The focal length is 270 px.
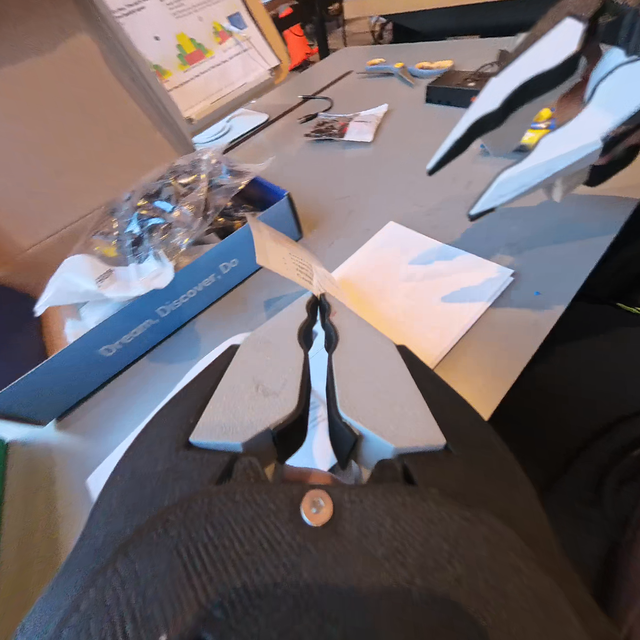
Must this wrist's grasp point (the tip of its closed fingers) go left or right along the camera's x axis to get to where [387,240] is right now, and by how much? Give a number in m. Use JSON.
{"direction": "right", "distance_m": 0.072}

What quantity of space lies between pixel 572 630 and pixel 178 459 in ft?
0.239

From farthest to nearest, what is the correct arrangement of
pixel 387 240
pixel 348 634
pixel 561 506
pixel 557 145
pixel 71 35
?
pixel 71 35 → pixel 387 240 → pixel 561 506 → pixel 557 145 → pixel 348 634

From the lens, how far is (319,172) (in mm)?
402

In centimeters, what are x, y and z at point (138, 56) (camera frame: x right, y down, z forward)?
(-21.9, -31.9, 32.5)

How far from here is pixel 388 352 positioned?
0.092 metres

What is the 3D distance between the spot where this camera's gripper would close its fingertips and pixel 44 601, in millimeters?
132

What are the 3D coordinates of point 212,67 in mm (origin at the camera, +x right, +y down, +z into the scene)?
(-181, -428, 455)

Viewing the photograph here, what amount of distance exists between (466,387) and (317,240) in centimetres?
21.7

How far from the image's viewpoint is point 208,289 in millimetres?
278

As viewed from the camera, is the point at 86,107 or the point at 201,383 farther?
the point at 86,107

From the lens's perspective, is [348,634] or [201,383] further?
[201,383]

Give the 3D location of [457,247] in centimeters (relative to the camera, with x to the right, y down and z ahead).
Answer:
(13.3, -7.0, 26.0)

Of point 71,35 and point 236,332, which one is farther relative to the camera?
point 71,35

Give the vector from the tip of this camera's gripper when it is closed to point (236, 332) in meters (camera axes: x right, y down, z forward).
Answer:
(-0.082, 0.027, 0.112)

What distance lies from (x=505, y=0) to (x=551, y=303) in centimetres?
68.6

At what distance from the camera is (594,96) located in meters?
0.143

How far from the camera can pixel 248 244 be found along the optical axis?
0.280 meters

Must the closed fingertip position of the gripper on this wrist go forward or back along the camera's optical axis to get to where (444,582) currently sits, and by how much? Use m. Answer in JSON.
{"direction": "back", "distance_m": 0.111}

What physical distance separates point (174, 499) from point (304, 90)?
2.637 ft

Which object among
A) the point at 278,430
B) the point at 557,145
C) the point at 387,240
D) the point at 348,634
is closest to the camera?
the point at 348,634

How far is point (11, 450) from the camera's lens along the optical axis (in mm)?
245

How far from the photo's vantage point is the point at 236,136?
1.805 ft

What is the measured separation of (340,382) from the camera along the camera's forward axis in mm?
81

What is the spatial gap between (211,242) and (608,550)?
0.411 m

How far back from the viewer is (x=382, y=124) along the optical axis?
0.443m

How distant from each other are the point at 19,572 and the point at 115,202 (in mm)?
311
